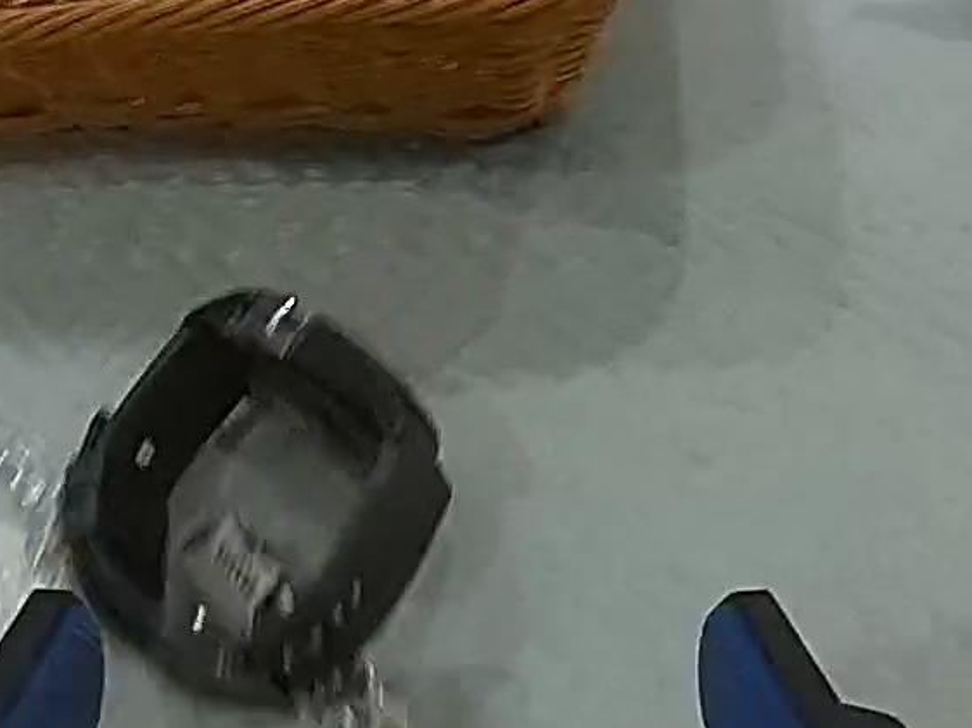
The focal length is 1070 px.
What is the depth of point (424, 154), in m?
0.257
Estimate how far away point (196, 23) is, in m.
0.205
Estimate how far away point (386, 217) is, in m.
0.245
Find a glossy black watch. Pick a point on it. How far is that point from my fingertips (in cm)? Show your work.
Where the fingertips would meet: at (406, 627), depth ≈ 12.9 cm
Glossy black watch: at (262, 516), depth ≈ 19.8 cm
Forward = object depth - fingertip depth = 19.8 - 12.9 = 6.9 cm
Right of the fingertips ≈ -2.7 cm
Down from the fingertips ≈ -0.2 cm
Distance = √(forward² + right² + down²) = √(6.9² + (-2.7)² + (-0.2)²) = 7.4 cm
